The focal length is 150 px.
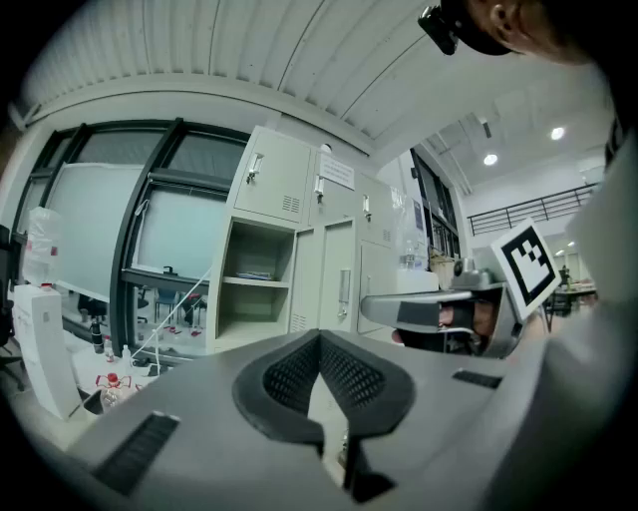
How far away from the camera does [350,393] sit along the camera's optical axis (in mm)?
69

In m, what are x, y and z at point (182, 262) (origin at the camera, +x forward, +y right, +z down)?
(0.935, -1.054, 0.062)

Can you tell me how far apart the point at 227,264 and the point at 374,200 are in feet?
3.107

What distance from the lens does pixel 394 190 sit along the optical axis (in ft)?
3.306

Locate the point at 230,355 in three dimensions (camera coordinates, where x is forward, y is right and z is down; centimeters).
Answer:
(6.3, -4.6, 5.3)

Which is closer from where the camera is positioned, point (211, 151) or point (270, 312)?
point (270, 312)

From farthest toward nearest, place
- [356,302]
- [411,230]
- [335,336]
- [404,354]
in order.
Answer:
[411,230], [356,302], [335,336], [404,354]

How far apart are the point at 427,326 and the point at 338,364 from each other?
82 millimetres

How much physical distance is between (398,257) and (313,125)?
1.614 m

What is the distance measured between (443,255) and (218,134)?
3.716m

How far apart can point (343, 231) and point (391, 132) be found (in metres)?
1.790

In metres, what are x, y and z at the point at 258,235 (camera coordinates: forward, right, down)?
(0.824, -0.343, -0.115)

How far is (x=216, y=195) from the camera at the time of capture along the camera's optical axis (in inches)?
43.39

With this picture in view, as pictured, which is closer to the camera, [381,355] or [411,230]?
[381,355]

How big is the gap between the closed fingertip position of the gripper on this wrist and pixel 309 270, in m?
0.399

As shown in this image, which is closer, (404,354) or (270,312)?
(404,354)

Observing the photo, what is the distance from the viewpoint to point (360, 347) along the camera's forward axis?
0.077 metres

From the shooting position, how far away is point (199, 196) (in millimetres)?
1034

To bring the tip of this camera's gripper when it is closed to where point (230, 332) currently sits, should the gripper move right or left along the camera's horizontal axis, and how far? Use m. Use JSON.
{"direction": "left", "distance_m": 0.339}

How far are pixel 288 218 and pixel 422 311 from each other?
0.546 metres

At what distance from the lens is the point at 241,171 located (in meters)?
0.506

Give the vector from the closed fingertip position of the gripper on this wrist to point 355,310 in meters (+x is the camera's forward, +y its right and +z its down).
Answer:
(0.276, 0.091, 0.098)

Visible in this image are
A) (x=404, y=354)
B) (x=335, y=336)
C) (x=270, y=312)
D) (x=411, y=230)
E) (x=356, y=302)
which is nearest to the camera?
(x=404, y=354)

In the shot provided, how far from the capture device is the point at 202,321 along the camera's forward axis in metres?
1.141

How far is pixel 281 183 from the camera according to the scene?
1.898 feet

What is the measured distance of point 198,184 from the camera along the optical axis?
0.984m

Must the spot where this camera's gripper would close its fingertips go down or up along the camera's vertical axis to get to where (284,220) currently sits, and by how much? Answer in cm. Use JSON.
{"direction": "up", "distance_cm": 18.9}
